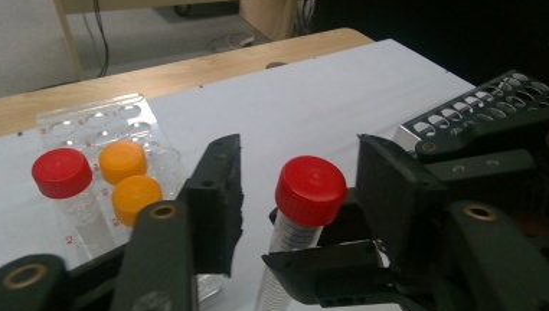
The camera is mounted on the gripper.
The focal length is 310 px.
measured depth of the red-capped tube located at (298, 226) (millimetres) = 104
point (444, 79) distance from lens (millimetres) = 511
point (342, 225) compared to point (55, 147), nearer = point (342, 225)
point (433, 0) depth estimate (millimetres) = 1019
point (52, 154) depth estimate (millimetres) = 133
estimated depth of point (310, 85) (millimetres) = 442
